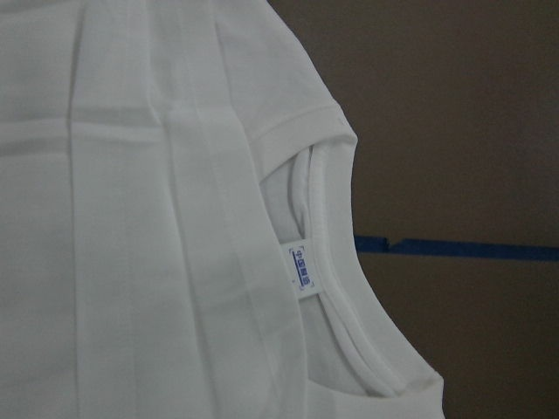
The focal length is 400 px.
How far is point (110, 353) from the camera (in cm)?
18.1
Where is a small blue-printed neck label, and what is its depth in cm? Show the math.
Position in the image: (300, 257)
Endpoints: (295, 241), (309, 295)
Size in pixels = sqrt((309 - 295)**2 + (295 - 241)**2) = 56 px
Physical size ~ 3.0 cm
Distance from the camera = focal length * physical size / size in pixels = 400 * 3.0 / 56 = 21.4 cm
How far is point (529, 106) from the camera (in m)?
0.312
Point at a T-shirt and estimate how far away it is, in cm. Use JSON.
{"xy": [183, 281], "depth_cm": 19.9}
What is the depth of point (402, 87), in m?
0.279
